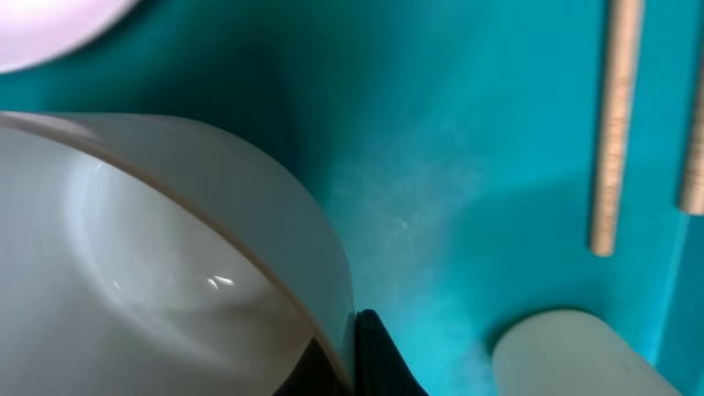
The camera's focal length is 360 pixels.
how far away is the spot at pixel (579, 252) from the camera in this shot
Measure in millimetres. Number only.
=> 149
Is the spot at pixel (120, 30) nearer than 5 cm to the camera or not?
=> No.
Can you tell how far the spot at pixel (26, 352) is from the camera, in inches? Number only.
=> 4.3
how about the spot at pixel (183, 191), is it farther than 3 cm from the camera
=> Yes.
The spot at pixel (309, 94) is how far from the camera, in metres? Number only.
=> 0.118
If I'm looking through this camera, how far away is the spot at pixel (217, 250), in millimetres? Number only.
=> 139
